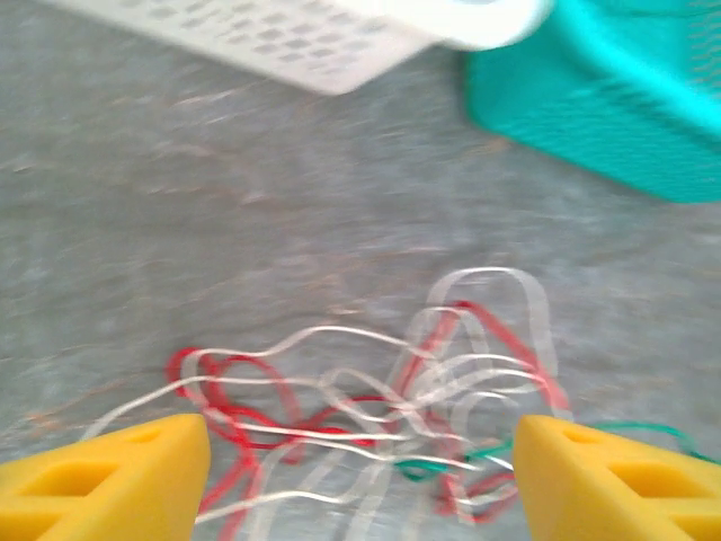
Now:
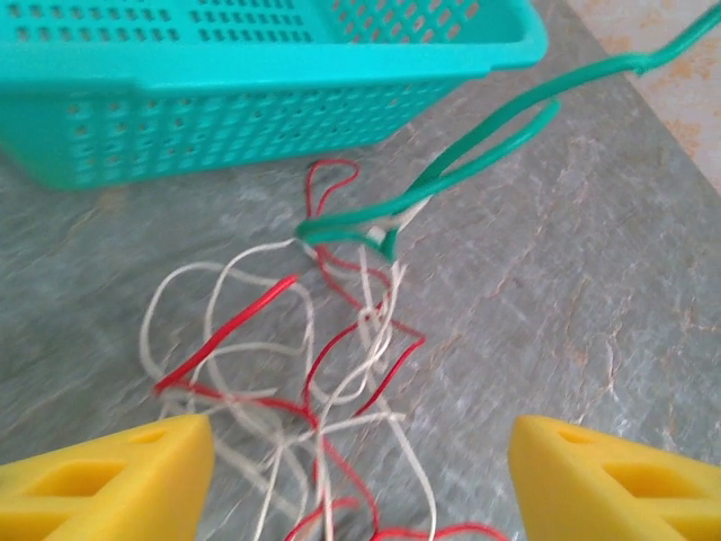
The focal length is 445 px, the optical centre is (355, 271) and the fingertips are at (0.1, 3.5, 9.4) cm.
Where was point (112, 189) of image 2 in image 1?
[500, 139]
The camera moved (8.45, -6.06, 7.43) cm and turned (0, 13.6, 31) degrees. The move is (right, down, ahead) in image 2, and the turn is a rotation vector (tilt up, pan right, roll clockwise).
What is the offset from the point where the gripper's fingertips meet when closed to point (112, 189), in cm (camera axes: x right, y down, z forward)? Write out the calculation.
Same point in image 1: (500, 139)
Lens distortion: small
With the camera's turn undone = (500, 139) rotated by (0, -13.6, -31) degrees = (310, 116)
Disparity in x = 310 − 112 = 198 px
Pixels from centre = 310 − 355 = -45 px
Depth = (focal length × move right − pixels from centre × move ahead) / disparity = (445 × 8.45 − (-45) × 7.43) / 198 = (3760.25 − (-334.35)) / 198 = 4094.6 / 198 = 20.7 cm
Right of the camera = (x − centre x) × depth / focal length = (112 − 355) × 20.7 / 445 = -11.3 cm
Down from the camera = (y − centre y) × depth / focal length = (189 − 271) × 20.7 / 445 = -3.8 cm
Offset = (right, down, depth) − fingertips = (-11.3, -3.8, 20.7) − (0.1, 3.5, 9.4) = (-11.4, -7.3, 11.3) cm
Would the fingertips close on that exact spot? no
